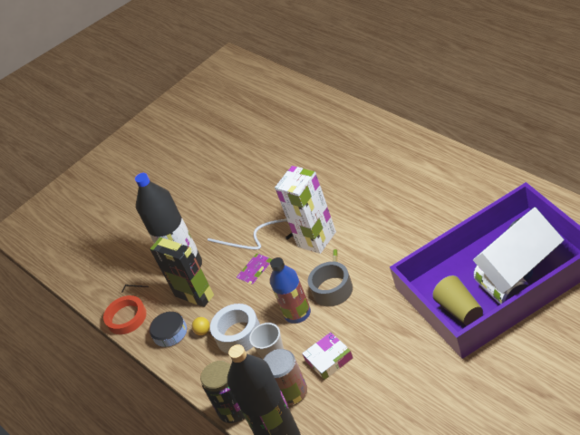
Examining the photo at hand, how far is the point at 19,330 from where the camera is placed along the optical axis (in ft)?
12.802

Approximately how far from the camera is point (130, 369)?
362.6 centimetres

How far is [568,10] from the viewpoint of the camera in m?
4.338

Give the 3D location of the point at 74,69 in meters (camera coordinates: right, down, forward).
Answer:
(-1.015, -0.699, 5.025)

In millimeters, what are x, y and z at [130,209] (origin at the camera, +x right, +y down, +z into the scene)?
(-431, -21, 2874)

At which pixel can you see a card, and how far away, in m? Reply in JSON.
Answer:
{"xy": [254, 268], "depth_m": 2.594}

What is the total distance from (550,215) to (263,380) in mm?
797

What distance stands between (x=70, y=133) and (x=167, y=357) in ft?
7.893

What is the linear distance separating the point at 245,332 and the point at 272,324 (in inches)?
3.26

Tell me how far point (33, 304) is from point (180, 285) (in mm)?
1608

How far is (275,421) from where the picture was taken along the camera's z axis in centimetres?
211.5

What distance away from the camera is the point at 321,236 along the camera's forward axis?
2555 mm

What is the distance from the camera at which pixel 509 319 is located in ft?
7.388

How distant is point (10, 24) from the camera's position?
5.027 metres

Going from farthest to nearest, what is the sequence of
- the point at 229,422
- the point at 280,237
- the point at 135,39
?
the point at 135,39 > the point at 280,237 > the point at 229,422

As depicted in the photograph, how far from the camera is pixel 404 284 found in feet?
7.680

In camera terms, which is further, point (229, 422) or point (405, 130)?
point (405, 130)
